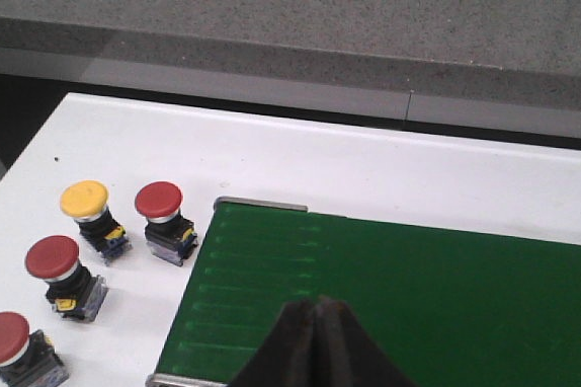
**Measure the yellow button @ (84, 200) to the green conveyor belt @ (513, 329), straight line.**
The Euclidean distance from the yellow button @ (84, 200) to the green conveyor belt @ (513, 329) measures 13.5 inches.

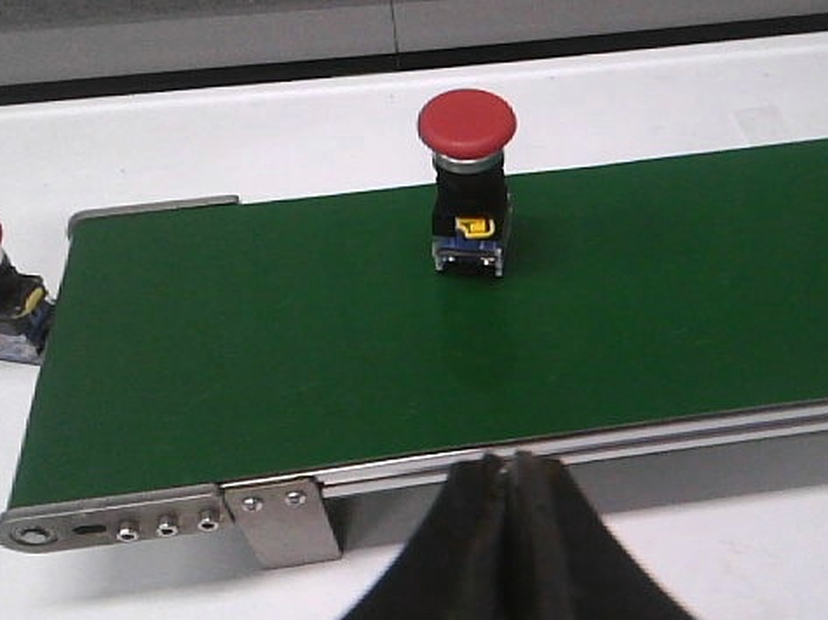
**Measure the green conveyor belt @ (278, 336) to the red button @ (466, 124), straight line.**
The Euclidean distance from the green conveyor belt @ (278, 336) to the red button @ (466, 124) measures 4.6 inches.

